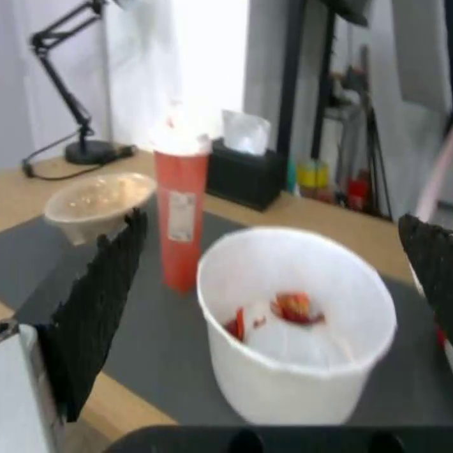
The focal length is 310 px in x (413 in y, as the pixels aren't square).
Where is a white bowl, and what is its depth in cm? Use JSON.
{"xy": [254, 263], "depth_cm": 46.9}
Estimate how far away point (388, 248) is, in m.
0.67
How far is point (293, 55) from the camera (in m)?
0.94
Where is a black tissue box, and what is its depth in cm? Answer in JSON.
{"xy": [250, 180], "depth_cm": 76.5}
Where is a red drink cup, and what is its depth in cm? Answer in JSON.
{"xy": [180, 173], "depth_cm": 43.2}
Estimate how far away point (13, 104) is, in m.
1.18
